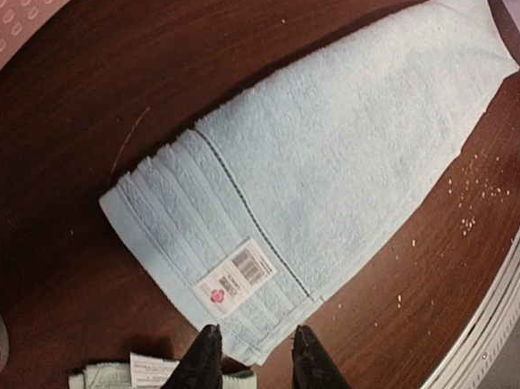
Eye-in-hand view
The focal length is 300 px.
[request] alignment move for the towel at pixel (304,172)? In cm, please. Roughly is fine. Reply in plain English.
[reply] Along its own axes, the gripper should go toward the towel at pixel (304,172) by 3 cm to the right and 1 cm up.
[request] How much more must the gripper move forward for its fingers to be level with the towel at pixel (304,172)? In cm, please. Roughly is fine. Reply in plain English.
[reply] The along-axis distance from the fingertips to the towel at pixel (304,172) works out to 13 cm.
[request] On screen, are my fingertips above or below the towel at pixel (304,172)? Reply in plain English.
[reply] In the photo, the fingertips are below the towel at pixel (304,172).
